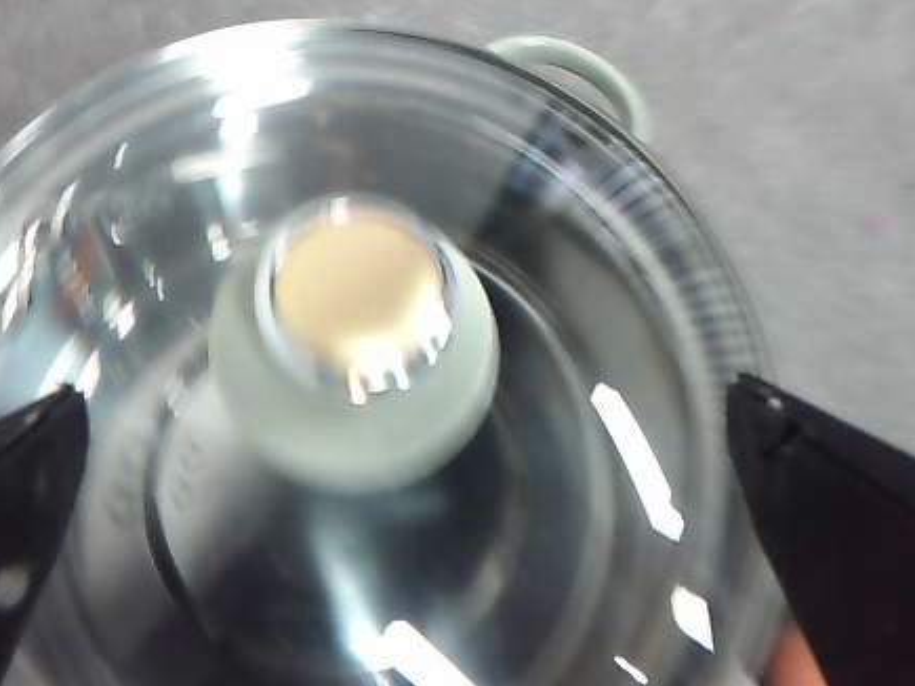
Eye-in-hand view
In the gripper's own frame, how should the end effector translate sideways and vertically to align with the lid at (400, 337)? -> The gripper should go 0.002m to the left and 0.029m down.
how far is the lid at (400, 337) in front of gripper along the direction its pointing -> It's 0.077m.
